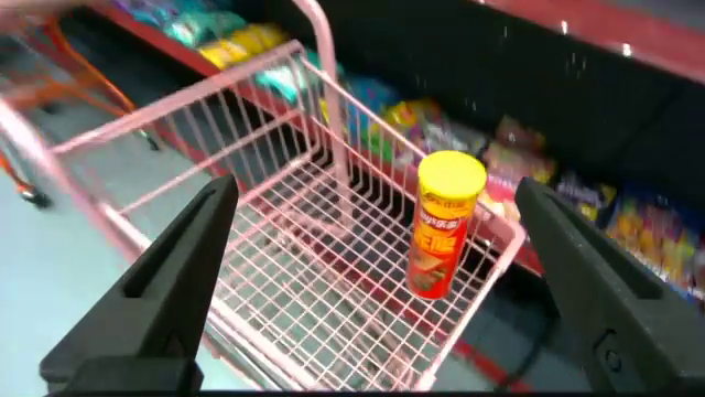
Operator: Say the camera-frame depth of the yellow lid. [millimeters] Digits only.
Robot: 366
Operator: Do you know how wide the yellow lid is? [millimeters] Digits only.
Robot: 67
